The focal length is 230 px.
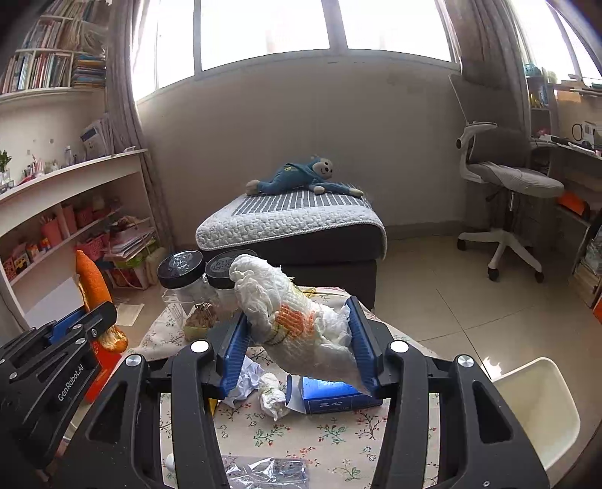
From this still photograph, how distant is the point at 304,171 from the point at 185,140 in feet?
2.460

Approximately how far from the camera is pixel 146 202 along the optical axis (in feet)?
3.671

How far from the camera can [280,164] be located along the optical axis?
1.149 metres

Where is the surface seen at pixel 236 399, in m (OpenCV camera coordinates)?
(-0.098, 0.234, 0.287)

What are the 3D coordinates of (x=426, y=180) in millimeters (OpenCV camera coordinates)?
(708, -368, 1140)

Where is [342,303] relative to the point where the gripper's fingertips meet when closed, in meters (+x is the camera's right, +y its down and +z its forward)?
(0.084, 0.082, 0.331)

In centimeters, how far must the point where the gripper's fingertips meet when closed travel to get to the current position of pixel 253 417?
25.4

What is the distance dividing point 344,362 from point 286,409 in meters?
0.238

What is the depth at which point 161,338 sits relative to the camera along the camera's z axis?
0.409m

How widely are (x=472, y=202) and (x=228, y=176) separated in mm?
1423

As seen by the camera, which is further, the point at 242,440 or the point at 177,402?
the point at 242,440

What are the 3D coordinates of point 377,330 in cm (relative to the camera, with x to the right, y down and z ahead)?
(3.2, 3.5, 8.9)

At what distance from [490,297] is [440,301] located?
25.3 centimetres

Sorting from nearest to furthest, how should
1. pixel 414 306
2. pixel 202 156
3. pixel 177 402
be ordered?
pixel 177 402 < pixel 414 306 < pixel 202 156

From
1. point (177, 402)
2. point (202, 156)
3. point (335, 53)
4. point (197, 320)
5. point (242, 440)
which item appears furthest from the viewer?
point (202, 156)

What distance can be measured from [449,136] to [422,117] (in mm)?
201

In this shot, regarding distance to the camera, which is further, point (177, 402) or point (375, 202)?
point (375, 202)

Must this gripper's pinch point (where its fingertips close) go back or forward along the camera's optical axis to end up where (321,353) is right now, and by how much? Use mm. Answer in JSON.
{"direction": "back", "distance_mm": 38}

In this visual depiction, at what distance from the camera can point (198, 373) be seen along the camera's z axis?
6.3 centimetres

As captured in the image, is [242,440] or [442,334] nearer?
[242,440]

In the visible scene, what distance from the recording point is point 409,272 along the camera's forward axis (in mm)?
973

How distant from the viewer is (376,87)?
94.8 cm

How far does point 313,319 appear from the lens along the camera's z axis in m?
0.098

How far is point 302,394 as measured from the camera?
0.258 metres

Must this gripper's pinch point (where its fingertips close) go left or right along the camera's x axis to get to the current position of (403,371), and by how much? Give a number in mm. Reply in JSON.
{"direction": "right", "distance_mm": 32}

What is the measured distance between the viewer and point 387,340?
8.2 cm

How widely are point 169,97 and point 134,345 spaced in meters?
1.287
